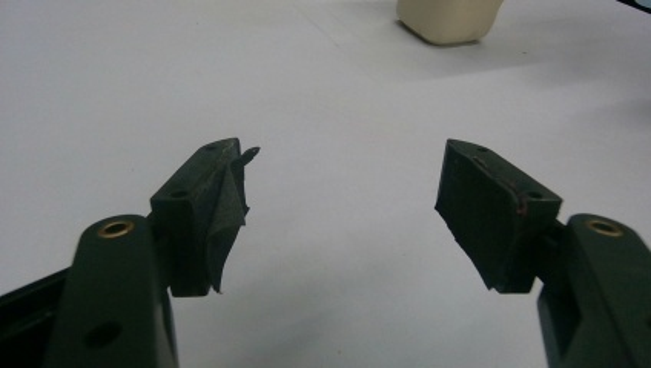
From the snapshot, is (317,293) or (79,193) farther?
(79,193)

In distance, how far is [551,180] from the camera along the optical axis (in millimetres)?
209

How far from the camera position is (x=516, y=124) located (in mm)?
249

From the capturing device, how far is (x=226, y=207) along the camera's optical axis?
0.091 m

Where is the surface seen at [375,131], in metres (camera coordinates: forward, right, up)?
(0.223, 0.033, 0.036)

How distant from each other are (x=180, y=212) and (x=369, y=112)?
0.185 m

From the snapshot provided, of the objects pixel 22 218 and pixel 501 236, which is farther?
pixel 22 218

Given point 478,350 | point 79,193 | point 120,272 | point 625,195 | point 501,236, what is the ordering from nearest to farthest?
1. point 120,272
2. point 501,236
3. point 478,350
4. point 79,193
5. point 625,195

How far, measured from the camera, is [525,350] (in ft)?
0.437

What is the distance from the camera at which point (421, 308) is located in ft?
0.461

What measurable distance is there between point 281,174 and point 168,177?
0.060m

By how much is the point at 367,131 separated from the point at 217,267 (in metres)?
0.156

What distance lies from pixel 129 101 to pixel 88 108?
0.023 m

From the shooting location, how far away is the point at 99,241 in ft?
0.221

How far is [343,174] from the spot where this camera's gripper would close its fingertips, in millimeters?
84

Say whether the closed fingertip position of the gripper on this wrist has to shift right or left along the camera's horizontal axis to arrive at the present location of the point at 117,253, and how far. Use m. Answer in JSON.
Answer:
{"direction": "left", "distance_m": 0.045}

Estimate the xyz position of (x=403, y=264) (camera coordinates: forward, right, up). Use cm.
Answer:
(15.5, 3.6, -3.7)

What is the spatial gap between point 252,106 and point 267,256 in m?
0.117

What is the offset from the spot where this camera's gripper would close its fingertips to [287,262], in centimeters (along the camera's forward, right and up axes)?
(4.1, -2.2, -4.0)

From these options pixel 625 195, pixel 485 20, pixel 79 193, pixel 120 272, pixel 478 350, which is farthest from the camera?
pixel 485 20

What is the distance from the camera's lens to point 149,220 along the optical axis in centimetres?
7.6

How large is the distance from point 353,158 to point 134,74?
0.561 feet

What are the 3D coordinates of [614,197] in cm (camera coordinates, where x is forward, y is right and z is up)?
(20.5, 18.0, -0.8)

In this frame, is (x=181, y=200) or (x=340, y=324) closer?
(x=181, y=200)

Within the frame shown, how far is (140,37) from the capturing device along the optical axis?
27.6 cm

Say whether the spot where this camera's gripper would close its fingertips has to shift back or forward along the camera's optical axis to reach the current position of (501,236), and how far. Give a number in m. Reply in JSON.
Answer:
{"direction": "back", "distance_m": 0.027}

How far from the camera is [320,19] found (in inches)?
13.65
